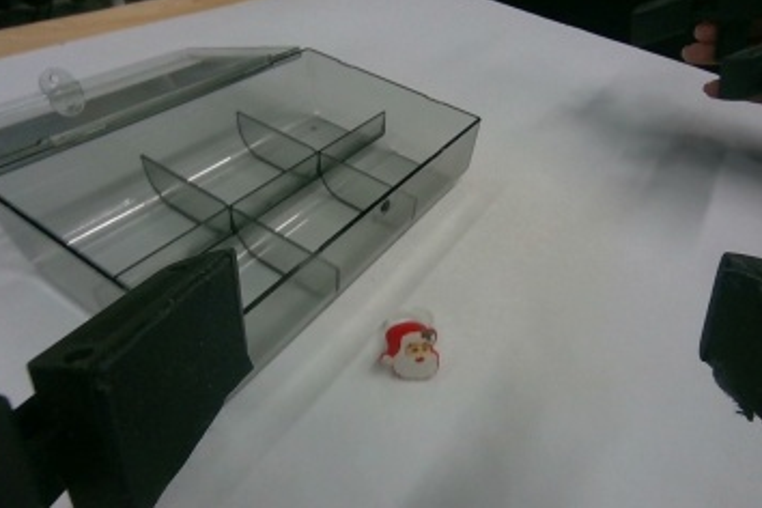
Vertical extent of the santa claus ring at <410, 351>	2.5 centimetres
